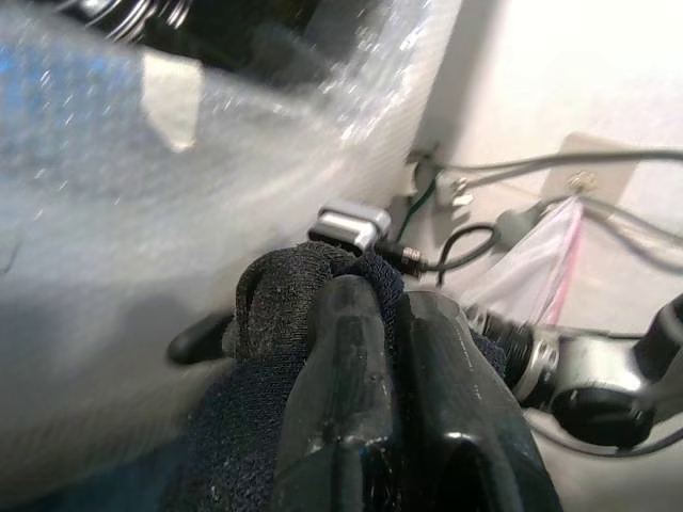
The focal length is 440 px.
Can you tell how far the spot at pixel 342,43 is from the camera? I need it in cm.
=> About 35.9 cm.
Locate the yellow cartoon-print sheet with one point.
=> This image doesn't seem to have a yellow cartoon-print sheet in it.
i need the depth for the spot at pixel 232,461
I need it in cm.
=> 8.0 cm.
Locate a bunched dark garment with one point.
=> 287,321
